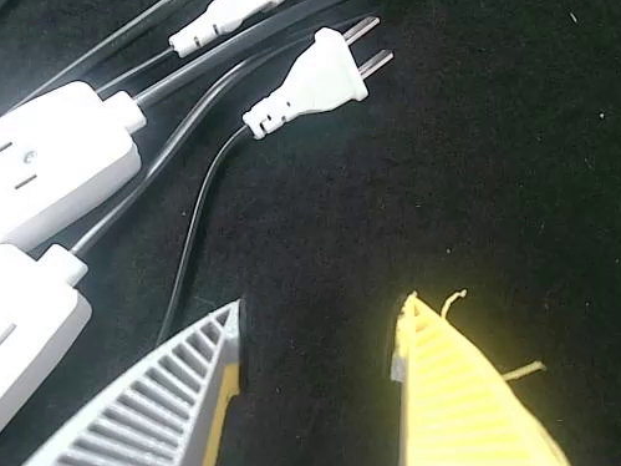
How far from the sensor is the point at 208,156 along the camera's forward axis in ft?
0.592

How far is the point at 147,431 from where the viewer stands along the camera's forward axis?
8.2 centimetres

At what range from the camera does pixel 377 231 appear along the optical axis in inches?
7.07

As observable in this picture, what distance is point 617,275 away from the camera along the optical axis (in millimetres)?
184

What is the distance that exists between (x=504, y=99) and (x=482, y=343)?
87mm

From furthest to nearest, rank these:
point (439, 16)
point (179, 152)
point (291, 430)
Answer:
point (439, 16), point (179, 152), point (291, 430)

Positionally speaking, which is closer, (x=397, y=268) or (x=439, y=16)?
(x=397, y=268)

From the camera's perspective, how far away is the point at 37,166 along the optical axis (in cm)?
15.4

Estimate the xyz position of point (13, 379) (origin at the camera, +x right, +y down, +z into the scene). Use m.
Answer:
(-0.074, 0.036, 0.140)

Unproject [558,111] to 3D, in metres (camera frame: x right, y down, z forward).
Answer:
(0.087, -0.043, 0.202)

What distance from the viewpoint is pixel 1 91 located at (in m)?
0.178

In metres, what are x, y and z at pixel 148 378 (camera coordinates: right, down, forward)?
(-0.027, 0.024, 0.093)

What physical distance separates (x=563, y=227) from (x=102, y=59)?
0.159 m

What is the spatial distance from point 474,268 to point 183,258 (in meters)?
0.090

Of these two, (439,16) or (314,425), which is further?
(439,16)

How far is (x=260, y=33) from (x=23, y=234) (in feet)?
0.313

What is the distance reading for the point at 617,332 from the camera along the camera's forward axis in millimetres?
178

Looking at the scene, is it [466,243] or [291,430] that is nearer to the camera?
[291,430]

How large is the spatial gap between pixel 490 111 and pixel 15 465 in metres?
0.181

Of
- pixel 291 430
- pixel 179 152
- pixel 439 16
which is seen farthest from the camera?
pixel 439 16

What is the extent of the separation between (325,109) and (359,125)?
0.015 m

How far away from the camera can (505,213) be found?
0.186 metres

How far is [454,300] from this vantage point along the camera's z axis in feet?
0.575
